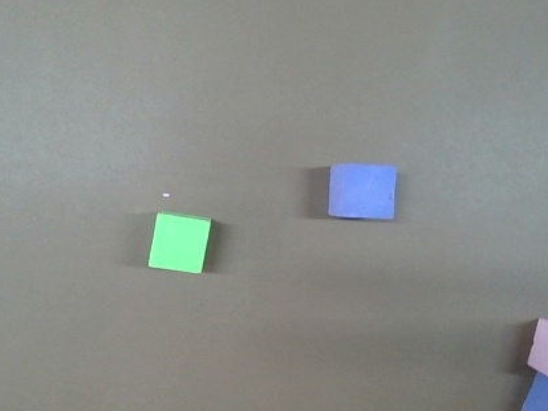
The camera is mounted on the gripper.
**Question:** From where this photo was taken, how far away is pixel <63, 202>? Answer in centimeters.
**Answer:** Depth: 60.2cm.

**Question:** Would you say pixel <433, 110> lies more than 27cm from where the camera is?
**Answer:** yes

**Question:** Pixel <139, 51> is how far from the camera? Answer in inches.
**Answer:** Maybe 24.0in.

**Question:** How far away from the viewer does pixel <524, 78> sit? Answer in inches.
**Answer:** Roughly 26.0in.

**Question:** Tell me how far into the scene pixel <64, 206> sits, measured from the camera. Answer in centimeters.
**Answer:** It's roughly 60.3cm from the lens.

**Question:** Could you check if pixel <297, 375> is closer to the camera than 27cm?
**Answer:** no

